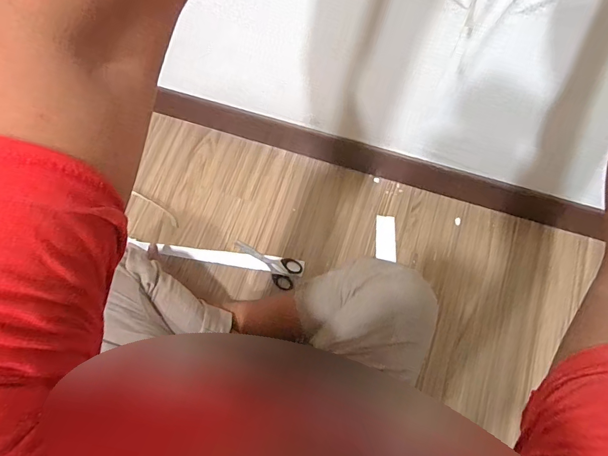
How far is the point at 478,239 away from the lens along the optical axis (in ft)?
2.71

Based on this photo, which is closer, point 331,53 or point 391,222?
point 331,53

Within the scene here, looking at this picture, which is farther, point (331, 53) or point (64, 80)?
point (331, 53)

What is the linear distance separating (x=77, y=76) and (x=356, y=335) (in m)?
0.52

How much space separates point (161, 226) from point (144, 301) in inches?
11.47

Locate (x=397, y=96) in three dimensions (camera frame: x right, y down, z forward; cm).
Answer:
(15.0, -21.1, 63.2)

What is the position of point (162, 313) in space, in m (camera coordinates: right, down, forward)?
(-0.219, 0.132, 0.610)

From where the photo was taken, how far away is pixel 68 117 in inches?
6.51

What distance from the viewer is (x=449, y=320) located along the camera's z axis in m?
0.78

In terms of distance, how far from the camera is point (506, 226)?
0.83 m

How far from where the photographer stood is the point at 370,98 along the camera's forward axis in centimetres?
66.2

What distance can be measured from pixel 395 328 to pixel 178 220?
20.35 inches

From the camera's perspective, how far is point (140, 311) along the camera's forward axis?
1.917ft

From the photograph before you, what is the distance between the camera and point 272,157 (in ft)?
2.97

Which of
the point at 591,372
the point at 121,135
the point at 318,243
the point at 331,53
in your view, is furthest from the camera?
the point at 318,243

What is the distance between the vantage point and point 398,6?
48.3cm

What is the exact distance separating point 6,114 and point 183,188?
74.9 centimetres

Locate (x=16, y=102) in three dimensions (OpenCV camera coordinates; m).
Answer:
(-0.111, -0.048, 0.152)

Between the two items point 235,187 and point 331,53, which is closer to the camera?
point 331,53

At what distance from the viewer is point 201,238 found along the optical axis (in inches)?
33.35

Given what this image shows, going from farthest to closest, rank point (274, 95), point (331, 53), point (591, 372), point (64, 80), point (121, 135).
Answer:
point (274, 95) > point (331, 53) > point (591, 372) > point (121, 135) > point (64, 80)

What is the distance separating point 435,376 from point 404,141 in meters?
0.45

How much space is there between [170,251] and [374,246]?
0.43 meters
